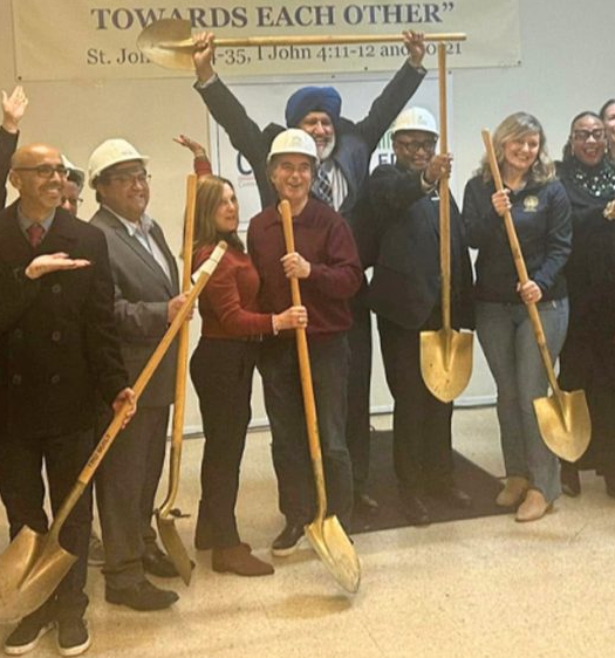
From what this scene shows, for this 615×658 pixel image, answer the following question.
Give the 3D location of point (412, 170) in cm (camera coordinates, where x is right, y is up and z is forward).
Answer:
(41, 62, 351)

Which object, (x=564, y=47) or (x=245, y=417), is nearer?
(x=245, y=417)

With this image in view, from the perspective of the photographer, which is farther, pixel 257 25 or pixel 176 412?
pixel 257 25

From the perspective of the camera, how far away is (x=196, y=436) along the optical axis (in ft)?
16.8

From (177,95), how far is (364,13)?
113 cm

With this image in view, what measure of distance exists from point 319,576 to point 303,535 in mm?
289

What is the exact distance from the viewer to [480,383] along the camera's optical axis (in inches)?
217

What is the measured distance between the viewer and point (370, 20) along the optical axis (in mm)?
4960

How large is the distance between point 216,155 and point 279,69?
1.90 ft

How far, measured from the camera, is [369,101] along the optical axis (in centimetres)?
504

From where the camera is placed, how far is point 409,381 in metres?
3.62

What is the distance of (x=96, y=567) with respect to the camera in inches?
133

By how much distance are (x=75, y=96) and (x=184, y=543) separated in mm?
2514

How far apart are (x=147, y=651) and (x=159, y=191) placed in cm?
284

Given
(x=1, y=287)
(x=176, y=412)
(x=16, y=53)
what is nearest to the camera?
(x=1, y=287)

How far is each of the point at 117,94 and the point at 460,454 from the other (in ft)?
8.54

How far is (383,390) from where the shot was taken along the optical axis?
5417 millimetres

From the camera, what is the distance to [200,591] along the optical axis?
10.1 feet

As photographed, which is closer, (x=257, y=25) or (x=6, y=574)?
(x=6, y=574)

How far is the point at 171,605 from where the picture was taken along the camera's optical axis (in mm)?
2983

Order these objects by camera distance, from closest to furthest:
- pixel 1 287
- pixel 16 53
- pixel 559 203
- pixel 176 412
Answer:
pixel 1 287, pixel 176 412, pixel 559 203, pixel 16 53

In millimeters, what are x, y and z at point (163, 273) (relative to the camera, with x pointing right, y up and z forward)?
(-473, 183, 2959)

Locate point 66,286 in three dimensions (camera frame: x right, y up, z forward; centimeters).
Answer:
(-68, 12, 255)
